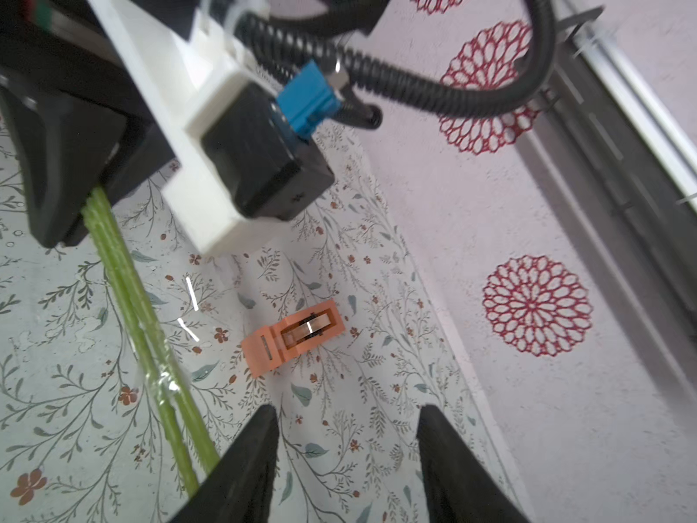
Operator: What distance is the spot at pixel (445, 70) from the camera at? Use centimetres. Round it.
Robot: Roughly 59 centimetres.
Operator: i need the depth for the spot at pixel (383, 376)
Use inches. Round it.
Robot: I'd say 19 inches.
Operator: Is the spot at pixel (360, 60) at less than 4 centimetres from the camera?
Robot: no
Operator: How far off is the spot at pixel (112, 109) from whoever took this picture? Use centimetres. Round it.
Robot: Approximately 11 centimetres.
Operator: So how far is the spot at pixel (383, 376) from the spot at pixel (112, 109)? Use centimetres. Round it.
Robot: Best guess: 45 centimetres.
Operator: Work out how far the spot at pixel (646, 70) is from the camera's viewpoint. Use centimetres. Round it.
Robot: It's about 39 centimetres away.
